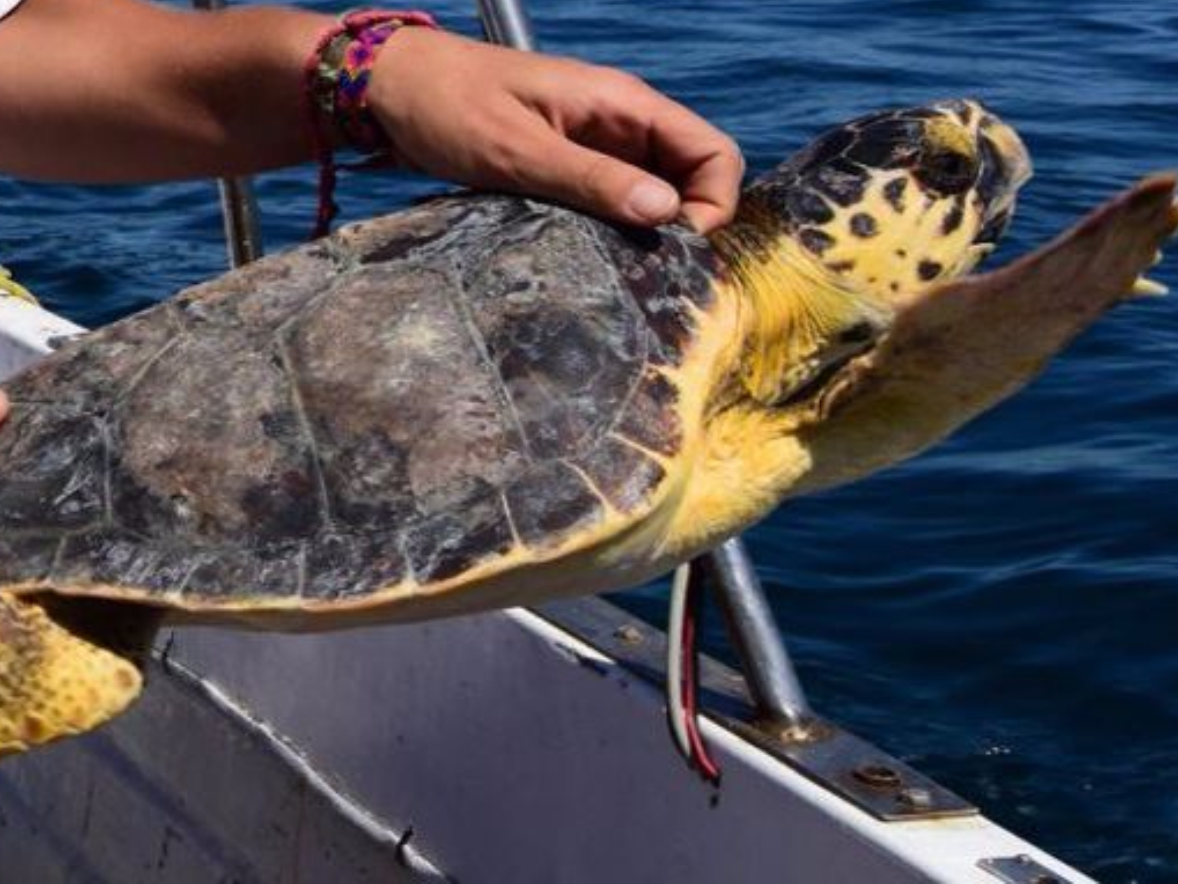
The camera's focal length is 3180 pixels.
<question>I need to know: is the beaded bracelet seen at (348, 96) over 2 meters from the camera? Return JSON.</question>
<answer>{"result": false}</answer>
<question>I need to know: is the sea turtle seen at (438, 426) over 0.7 meters from the camera? Return JSON.</question>
<answer>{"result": true}</answer>
<question>I need to know: is the spot at pixel (378, 285) over 0.9 meters from the camera? Return JSON.</question>
<answer>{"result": true}</answer>
<question>I need to know: is the spot at pixel (477, 329) over 3 meters from the camera? Return JSON.</question>
<answer>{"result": false}</answer>
<question>I need to know: is the spot at pixel (167, 487) over 0.8 meters from the camera? Return JSON.</question>
<answer>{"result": true}</answer>
<question>I need to know: is the spot at pixel (672, 339) over 2 meters from the camera? Return JSON.</question>
<answer>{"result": false}</answer>
